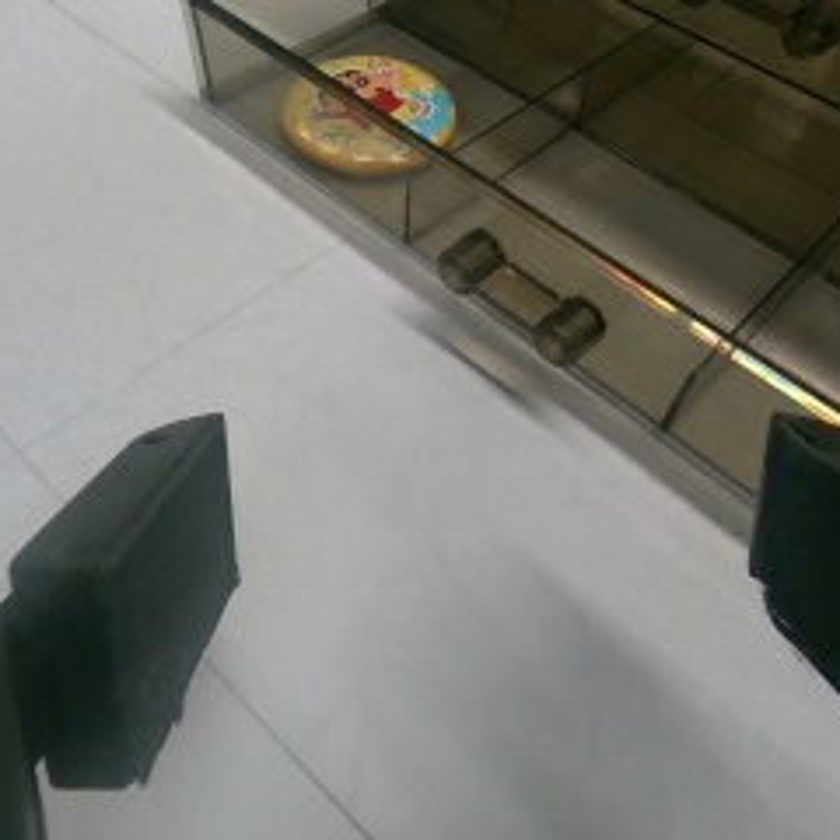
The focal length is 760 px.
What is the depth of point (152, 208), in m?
0.179
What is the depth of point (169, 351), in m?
0.155
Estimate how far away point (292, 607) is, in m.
0.127
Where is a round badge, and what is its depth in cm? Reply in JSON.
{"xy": [330, 131], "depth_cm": 17.0}
